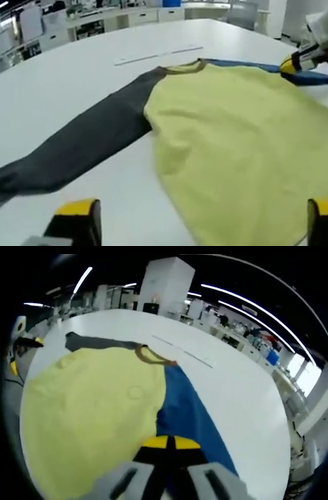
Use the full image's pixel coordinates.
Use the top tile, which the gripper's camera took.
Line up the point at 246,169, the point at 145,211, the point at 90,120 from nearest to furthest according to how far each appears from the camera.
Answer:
the point at 145,211, the point at 246,169, the point at 90,120

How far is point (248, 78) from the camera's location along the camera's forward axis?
38.2 cm

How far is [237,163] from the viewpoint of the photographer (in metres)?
0.21

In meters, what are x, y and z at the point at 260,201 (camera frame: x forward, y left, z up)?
(0.171, -0.102, -0.087)

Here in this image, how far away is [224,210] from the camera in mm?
171

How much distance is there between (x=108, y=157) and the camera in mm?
248

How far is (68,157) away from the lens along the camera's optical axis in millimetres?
248

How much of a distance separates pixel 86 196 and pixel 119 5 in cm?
625.9

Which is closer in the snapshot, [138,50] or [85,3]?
[138,50]

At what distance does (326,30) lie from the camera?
8.51 inches

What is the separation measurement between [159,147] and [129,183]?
63 millimetres

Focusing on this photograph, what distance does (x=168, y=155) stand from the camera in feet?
0.77

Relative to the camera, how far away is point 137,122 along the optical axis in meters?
0.30

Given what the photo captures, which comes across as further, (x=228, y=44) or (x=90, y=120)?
(x=228, y=44)

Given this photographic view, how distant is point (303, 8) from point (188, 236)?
5.56 meters

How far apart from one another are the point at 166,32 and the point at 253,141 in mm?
752

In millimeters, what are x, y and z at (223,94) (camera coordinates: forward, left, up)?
(336, -111, 54)
